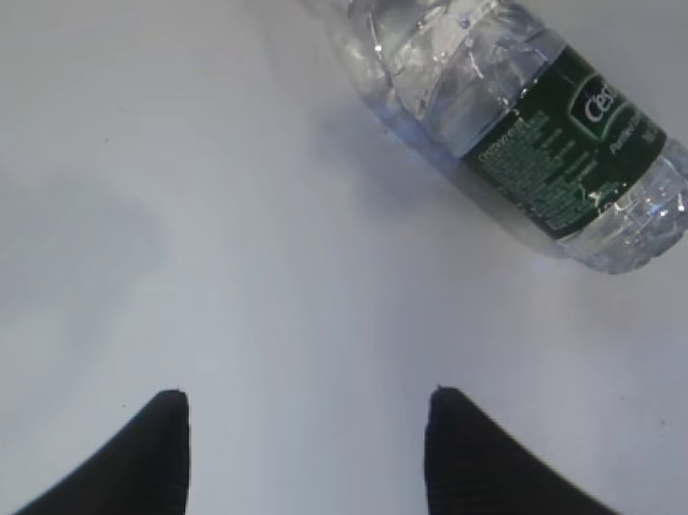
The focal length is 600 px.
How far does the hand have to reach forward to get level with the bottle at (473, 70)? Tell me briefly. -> The bottle: 0.148 meters.
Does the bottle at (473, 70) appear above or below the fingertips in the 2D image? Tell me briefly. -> In the 2D image, the bottle at (473, 70) is above the fingertips.
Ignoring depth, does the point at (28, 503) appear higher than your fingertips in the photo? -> No.
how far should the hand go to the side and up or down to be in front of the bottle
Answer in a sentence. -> Jog 0.066 meters to the right and 0.062 meters up.
